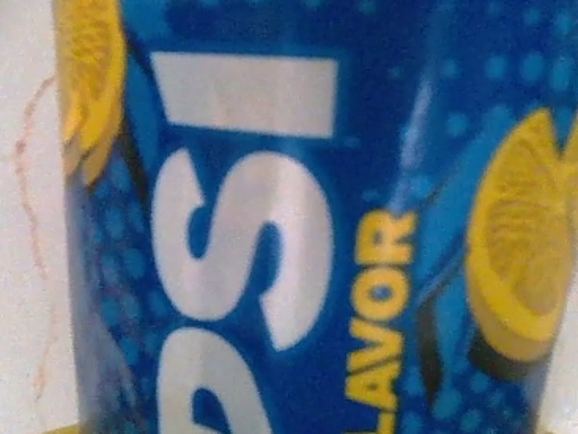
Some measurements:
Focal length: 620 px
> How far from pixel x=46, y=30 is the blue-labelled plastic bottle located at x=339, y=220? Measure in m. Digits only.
0.08
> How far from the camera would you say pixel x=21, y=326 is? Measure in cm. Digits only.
13
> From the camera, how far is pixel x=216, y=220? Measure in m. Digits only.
0.05
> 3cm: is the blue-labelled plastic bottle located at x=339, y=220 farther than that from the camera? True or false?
True.
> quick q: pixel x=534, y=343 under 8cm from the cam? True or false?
True.
